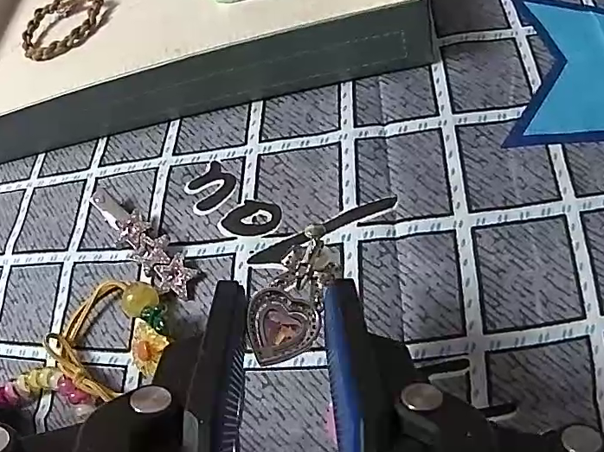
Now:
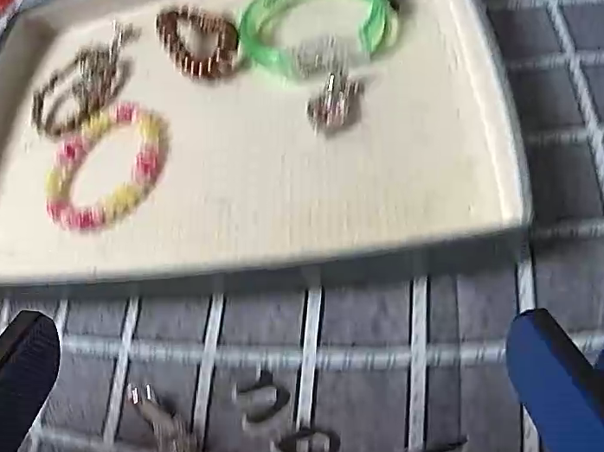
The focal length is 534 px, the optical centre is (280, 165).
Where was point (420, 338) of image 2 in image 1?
[348, 121]
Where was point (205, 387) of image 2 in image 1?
[161, 186]
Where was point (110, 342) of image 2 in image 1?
[80, 172]
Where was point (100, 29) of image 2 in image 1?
out of view
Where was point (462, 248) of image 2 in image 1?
[372, 30]
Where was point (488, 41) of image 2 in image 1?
out of view
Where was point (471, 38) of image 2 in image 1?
out of view
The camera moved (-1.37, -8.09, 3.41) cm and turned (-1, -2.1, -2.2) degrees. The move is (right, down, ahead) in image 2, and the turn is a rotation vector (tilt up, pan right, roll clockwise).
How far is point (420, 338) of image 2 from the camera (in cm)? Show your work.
Match in image 1: (348, 121)
Lens distortion: too large to triangulate
Depth ≈ 17.6 cm
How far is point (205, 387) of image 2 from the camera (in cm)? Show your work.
Match in image 1: (161, 186)
Lens distortion: too large to triangulate
Depth ≈ 18.8 cm
